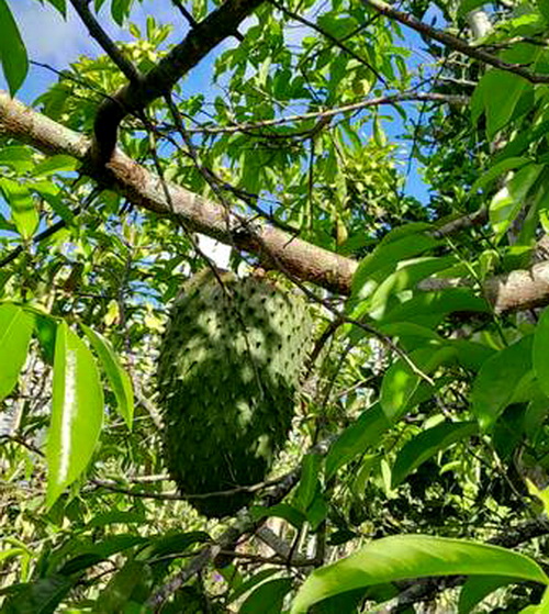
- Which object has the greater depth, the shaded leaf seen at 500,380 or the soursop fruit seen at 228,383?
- the soursop fruit
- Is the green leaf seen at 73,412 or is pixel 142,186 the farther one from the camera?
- pixel 142,186
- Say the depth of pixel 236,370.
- 142 centimeters
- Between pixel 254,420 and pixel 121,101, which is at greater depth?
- pixel 254,420
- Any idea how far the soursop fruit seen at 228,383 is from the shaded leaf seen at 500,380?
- 52 centimeters
